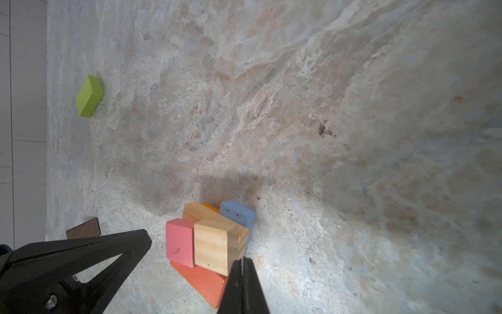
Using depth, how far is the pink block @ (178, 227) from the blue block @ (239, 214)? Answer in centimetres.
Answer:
They're about 4.8 centimetres apart.
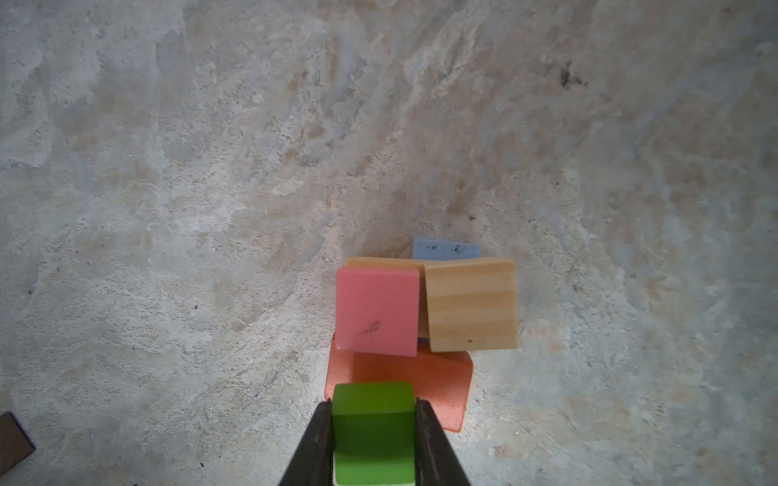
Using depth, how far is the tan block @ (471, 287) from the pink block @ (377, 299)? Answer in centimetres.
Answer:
They're about 3.3 centimetres apart.
